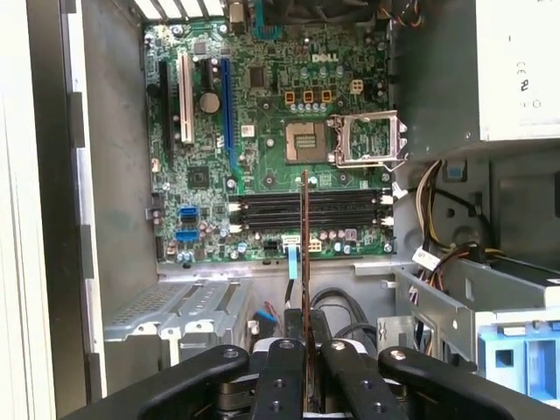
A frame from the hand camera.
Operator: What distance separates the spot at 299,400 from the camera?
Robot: roughly 8.3 cm
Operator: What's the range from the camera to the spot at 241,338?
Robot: roughly 25.6 cm
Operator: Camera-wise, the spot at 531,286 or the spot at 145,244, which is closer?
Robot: the spot at 531,286
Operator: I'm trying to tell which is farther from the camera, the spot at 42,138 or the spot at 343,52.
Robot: the spot at 343,52
